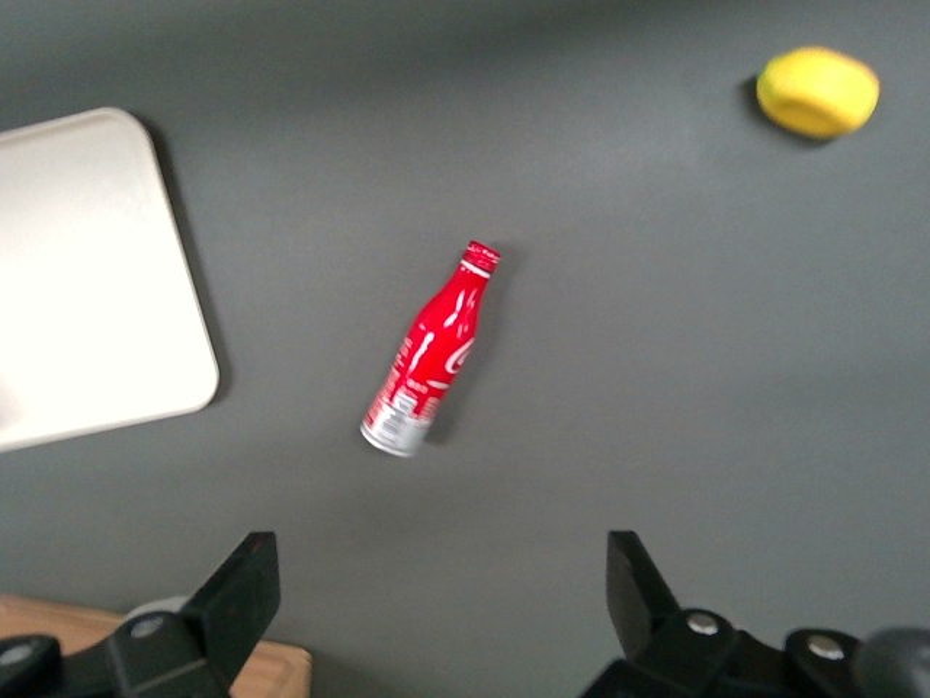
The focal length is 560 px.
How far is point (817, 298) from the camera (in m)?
0.466
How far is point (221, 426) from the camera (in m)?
0.515
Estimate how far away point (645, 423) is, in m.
0.494
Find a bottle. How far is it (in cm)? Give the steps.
Location: (441, 335)
Opposite edges: (382, 448), (488, 247)
Apparent size = √((488 - 382)² + (448 - 247)²) = 227 px
Actual size ≈ 19.1 cm
Depth = focal length · actual size / apparent size = 560 · 19.1 / 227 = 47.1 cm
